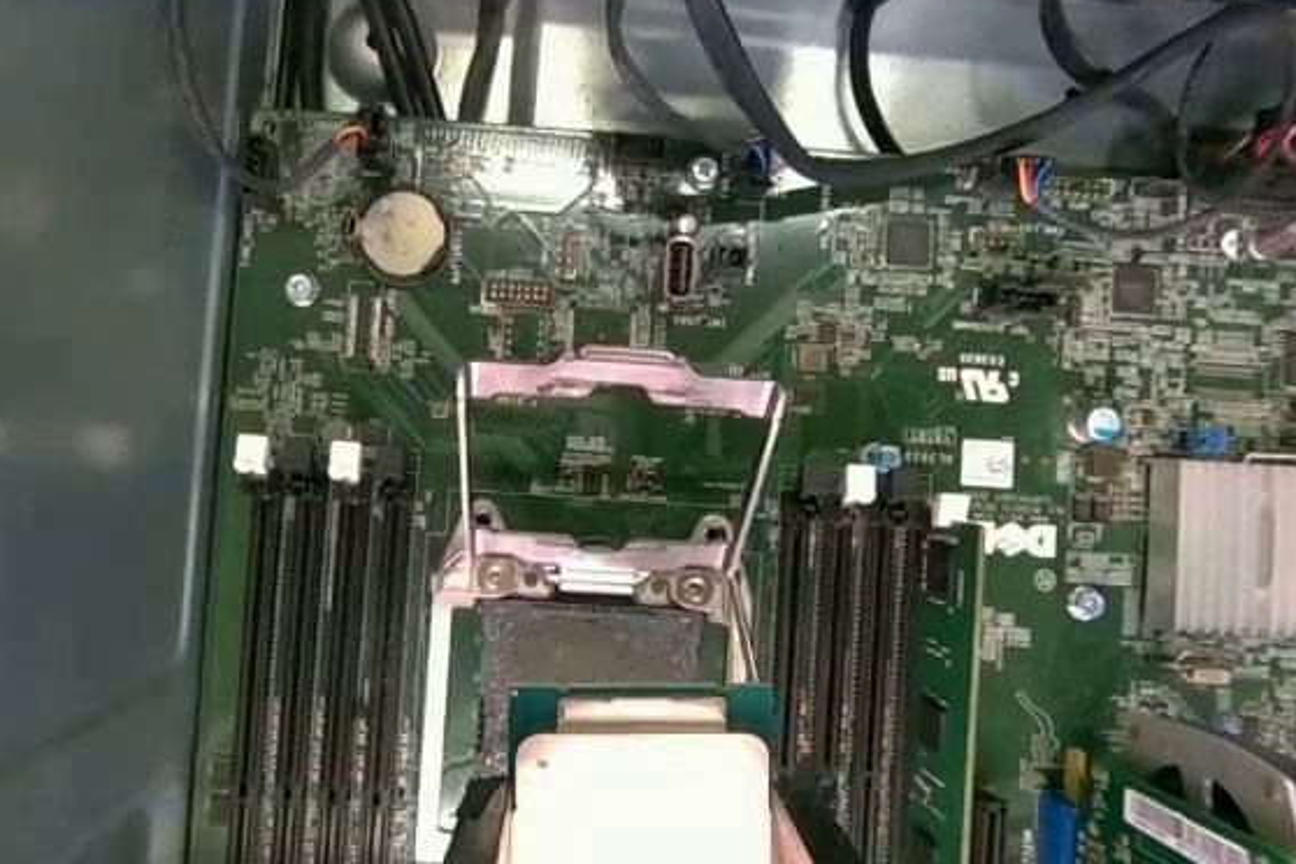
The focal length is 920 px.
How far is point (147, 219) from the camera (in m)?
0.179
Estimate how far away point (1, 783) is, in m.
0.142
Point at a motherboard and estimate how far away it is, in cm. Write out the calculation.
Position in the image: (941, 535)
Edge pixels: (216, 506), (1292, 565)
Span in pixels = √((1292 - 216)² + (565 - 506)²) = 1078 px
Actual span ≈ 25.5 cm
Depth = focal length · actual span / span in pixels = 920 · 25.5 / 1078 = 21.8 cm
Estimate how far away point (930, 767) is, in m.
0.205
